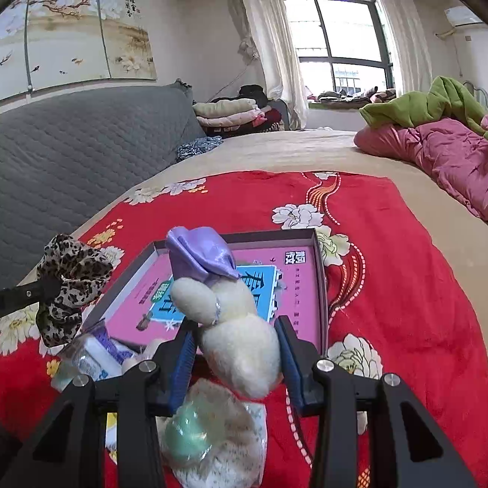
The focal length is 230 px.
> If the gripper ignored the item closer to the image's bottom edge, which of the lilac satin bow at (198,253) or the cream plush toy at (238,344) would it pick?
The lilac satin bow.
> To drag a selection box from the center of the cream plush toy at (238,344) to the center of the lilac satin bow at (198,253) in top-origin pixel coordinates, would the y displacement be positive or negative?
Negative.
